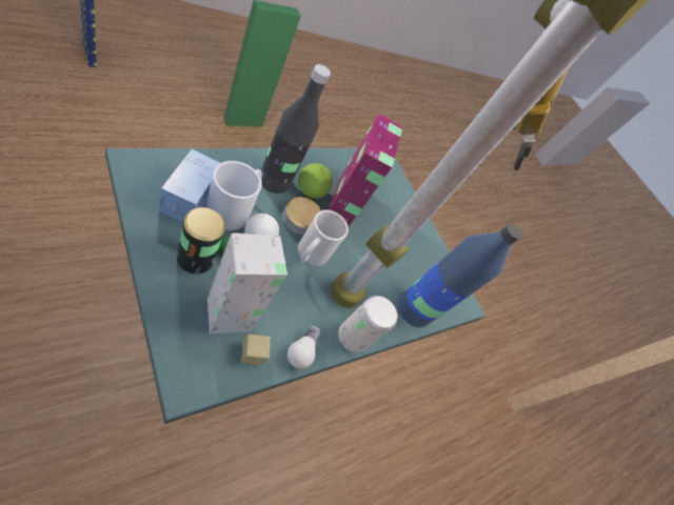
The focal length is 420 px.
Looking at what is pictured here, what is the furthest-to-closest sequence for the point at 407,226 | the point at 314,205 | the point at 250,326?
the point at 314,205, the point at 250,326, the point at 407,226

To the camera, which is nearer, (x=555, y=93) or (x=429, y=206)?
(x=429, y=206)

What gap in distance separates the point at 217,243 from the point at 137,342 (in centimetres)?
101.4

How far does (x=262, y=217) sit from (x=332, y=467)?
3.745ft

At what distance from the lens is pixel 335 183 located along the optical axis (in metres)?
1.052

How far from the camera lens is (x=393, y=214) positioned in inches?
42.47

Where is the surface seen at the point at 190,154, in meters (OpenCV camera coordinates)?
(-0.288, -0.193, 0.825)

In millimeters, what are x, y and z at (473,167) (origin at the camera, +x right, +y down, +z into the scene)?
(173, -107, 534)

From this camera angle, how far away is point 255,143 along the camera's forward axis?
2.292 meters

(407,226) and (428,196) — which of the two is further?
(407,226)

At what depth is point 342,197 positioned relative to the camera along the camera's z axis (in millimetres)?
924

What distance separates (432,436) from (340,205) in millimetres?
1285

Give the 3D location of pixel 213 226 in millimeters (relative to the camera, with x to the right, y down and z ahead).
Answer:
(-205, -43, 697)

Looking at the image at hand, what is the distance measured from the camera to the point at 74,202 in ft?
5.580

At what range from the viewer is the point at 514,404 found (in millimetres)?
2012

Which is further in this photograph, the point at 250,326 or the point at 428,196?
the point at 250,326

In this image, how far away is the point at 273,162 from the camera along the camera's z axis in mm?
889

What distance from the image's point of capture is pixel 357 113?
9.302 ft

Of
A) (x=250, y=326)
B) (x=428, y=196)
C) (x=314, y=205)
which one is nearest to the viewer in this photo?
(x=428, y=196)

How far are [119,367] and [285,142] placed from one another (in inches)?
42.62

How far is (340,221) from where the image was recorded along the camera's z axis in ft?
2.831

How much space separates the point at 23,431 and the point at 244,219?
1045 millimetres

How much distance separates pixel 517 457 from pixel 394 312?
1.579m
